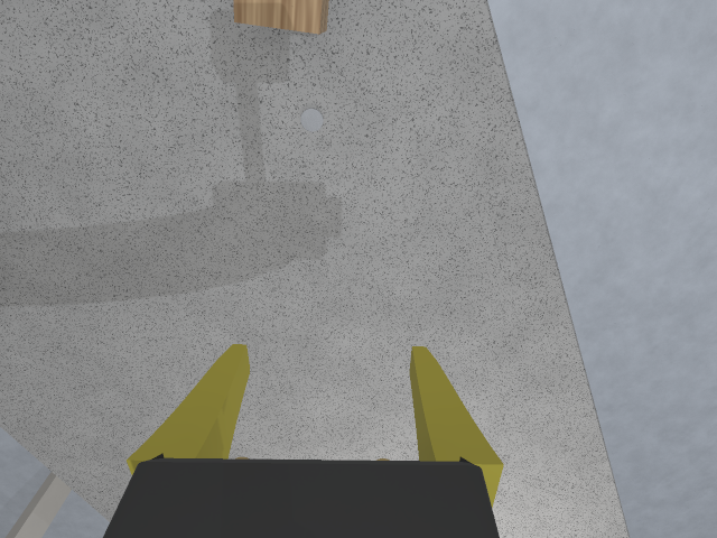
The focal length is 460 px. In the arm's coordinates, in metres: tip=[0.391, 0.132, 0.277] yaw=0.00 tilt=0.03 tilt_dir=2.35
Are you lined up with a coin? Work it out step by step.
Coin: at (312, 119)
Spot straight below the gripper: (352, 166)
Error right in the picture ≈ -0.034 m
Error up in the picture ≈ 0.040 m
Picture right, in the arm's axes = (cos(yaw), sin(yaw)) = (cos(0.00), sin(0.00)) = (1.000, 0.000)
Picture up, in the arm's axes = (-sin(yaw), cos(yaw)) = (0.000, 1.000)
Move = error right × picture right + error up × picture up = -0.034 × (1.000, 0.000) + 0.040 × (0.000, 1.000) = (-0.034, 0.040) m
New position = tip + move = (0.391, 0.132) + (-0.034, 0.040) = (0.357, 0.172) m
Distance to move = √((-0.034)² + 0.040²) = 0.052 m
Lined up (within 0.02 m)? 0.052 ≥ 0.02, so no
